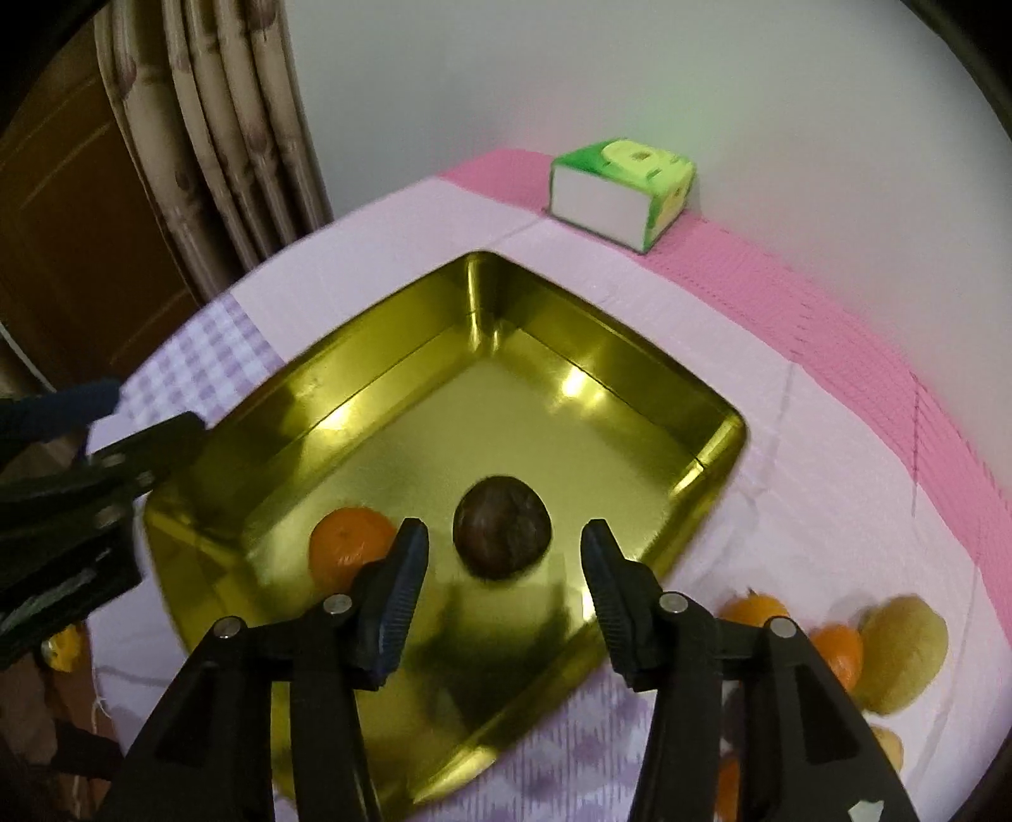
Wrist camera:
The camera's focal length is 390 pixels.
Input: Estimate the width of the dark fruit at pixel column 500, row 520: is it above 5.2cm?
Output: No
Input: Along the camera's axes, how far is it from the orange at pixel column 349, row 537 to the dark fruit at pixel column 500, row 520 in each of left/right, up/down and forward/back?
Output: Right: 5.7cm / up: 0.7cm / forward: 0.8cm
